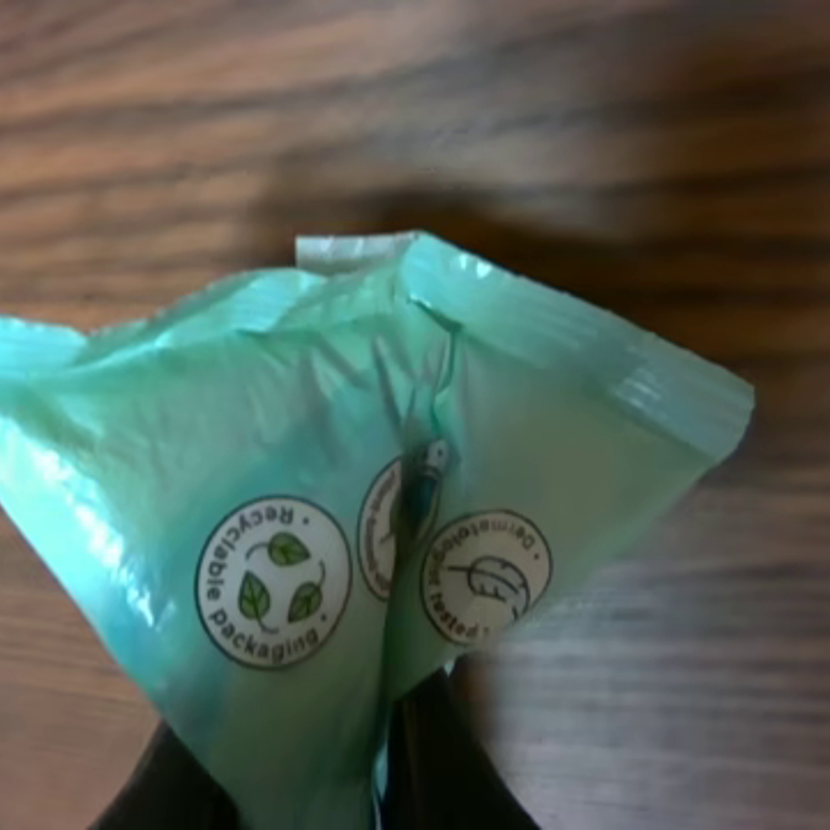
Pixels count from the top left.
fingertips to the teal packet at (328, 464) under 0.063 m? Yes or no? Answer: yes
